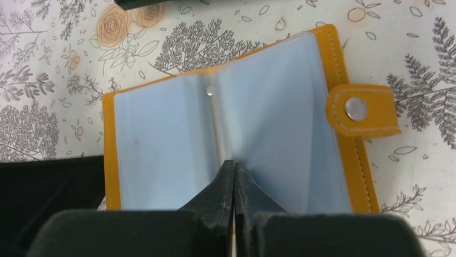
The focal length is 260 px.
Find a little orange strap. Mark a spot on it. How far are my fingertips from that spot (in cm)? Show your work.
Where the fingertips would meet: at (234, 168), depth: about 14.9 cm
Little orange strap: at (377, 125), depth: about 11.3 cm
Forward = object depth - fingertip depth = 11.3 - 14.9 = -3.6 cm
Right of the fingertips: about 6.2 cm
Down from the fingertips: about -2.3 cm
Straight-line distance = sqrt(forward^2 + right^2 + down^2) = sqrt((-3.6)^2 + 6.2^2 + (-2.3)^2) = 7.5 cm
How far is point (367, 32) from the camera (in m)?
0.14
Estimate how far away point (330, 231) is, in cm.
3.3
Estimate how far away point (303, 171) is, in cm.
12.6
